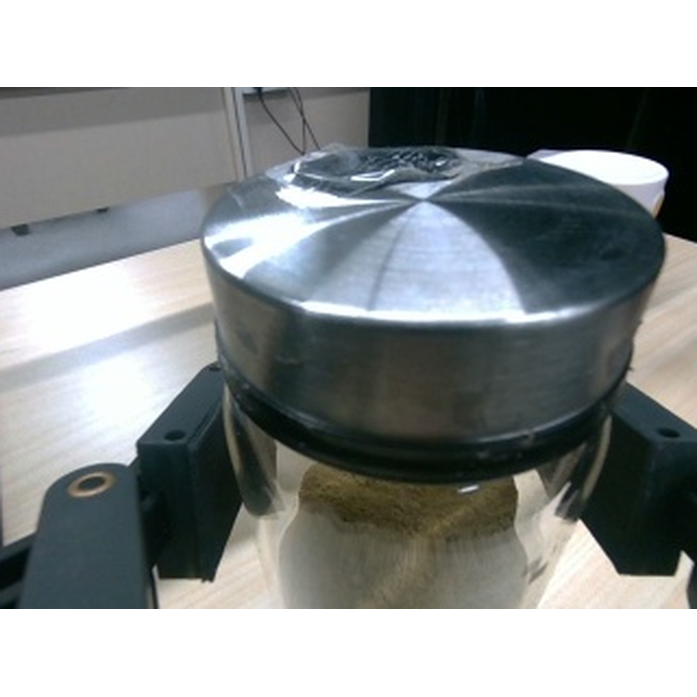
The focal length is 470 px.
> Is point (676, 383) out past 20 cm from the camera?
Yes.
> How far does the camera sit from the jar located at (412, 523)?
Approximately 5.8 cm.
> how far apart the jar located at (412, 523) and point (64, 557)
Approximately 4.0 cm.
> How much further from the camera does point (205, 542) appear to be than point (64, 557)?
Approximately 2.2 cm.
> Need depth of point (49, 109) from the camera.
Approximately 133.0 cm.
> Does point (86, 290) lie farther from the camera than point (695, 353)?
Yes.
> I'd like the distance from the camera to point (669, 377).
Approximately 32.1 cm.
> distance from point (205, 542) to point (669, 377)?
Approximately 34.9 cm.
